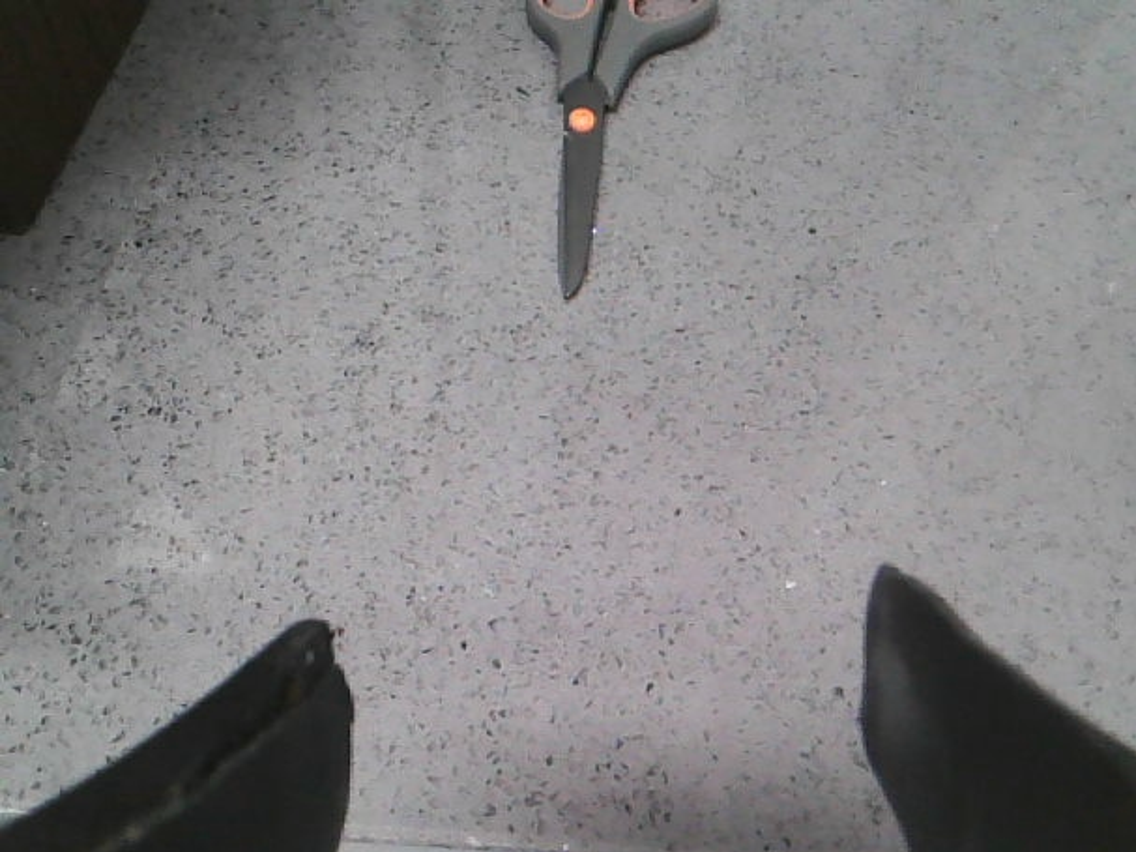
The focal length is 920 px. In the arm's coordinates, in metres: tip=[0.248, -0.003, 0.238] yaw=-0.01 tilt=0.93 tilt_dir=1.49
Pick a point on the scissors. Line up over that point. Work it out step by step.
Scissors: at (601, 42)
Spot straight below the gripper: (565, 849)
Gap right in the picture: about 0.011 m
Gap up in the picture: about 0.299 m
Picture right, in the arm's axes = (cos(yaw), sin(yaw)) = (cos(-0.01), sin(-0.01)) = (1.000, -0.010)
Picture up, in the arm's axes = (-sin(yaw), cos(yaw)) = (0.010, 1.000)
Move = gap right * picture right + gap up * picture up = 0.011 * (1.000, -0.010) + 0.299 * (0.010, 1.000) = (0.014, 0.299) m
Goal = tip + move = (0.248, -0.003) + (0.014, 0.299) = (0.262, 0.296) m
Distance to move = sqrt(0.014^2 + 0.299^2) = 0.299 m
Lined up before moving (within 0.02 m)? 0.299 >= 0.02, so no
